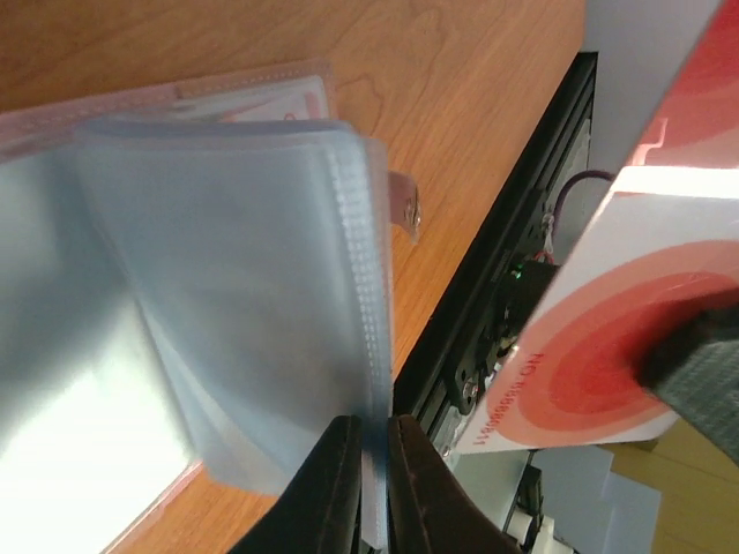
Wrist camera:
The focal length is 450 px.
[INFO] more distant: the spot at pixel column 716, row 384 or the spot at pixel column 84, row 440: the spot at pixel column 84, row 440
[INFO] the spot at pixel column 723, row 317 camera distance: 7 cm
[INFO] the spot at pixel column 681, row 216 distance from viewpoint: 6 cm
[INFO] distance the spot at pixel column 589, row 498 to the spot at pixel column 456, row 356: 292 cm
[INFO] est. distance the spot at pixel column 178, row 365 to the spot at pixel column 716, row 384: 12 cm
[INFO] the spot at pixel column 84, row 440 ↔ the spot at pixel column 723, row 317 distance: 14 cm
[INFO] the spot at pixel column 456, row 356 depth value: 30 cm
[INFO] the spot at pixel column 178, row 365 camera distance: 12 cm
